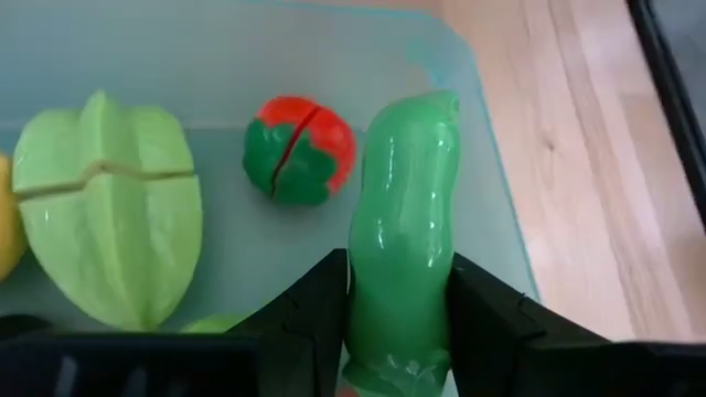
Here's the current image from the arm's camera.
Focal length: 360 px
fingertip-to-glossy green vegetable @ (402, 199) displacement:
right 0.1 centimetres, then up 2.8 centimetres, then back 1.8 centimetres
fingertip-to-green starfruit @ (105, 211) displacement:
left 8.3 centimetres, then up 1.8 centimetres, then back 0.1 centimetres
